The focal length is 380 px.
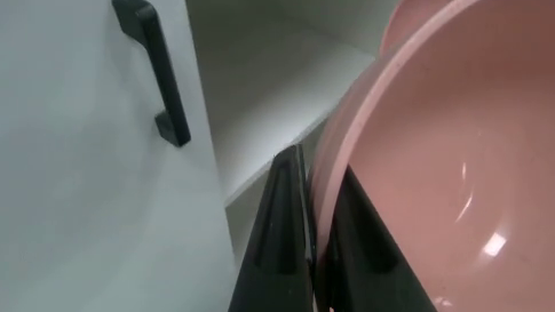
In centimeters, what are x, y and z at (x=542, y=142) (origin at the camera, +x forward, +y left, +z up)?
(14.2, -10.4, 0.5)

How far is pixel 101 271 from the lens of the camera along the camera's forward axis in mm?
292

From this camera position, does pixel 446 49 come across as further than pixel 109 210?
No

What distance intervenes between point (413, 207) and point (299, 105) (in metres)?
0.413

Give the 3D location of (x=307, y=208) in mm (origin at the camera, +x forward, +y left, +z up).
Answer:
(91, -7, -13)

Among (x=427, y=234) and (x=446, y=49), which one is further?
(x=427, y=234)

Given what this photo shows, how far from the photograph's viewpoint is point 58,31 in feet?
0.557

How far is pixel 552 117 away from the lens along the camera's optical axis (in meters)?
0.137

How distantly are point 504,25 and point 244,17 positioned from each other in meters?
0.624

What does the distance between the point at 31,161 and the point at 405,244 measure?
18.7 cm

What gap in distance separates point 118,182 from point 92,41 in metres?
0.103

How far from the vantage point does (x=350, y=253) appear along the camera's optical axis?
0.077m

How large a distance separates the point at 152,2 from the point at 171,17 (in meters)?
0.016

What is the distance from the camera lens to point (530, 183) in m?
0.148

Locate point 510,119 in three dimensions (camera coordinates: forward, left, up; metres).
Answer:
(0.141, -0.089, 0.014)

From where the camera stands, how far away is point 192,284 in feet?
1.531

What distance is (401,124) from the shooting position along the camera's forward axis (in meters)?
0.132

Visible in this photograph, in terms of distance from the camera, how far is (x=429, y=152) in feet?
0.464

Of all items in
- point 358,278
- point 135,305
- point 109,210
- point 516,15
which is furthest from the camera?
point 135,305

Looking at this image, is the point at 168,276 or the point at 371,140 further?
the point at 168,276

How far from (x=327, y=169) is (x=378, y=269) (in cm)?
2.7

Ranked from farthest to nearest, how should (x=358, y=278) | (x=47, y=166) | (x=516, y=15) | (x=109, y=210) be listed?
(x=109, y=210) > (x=47, y=166) > (x=516, y=15) > (x=358, y=278)

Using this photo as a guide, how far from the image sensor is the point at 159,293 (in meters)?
0.405
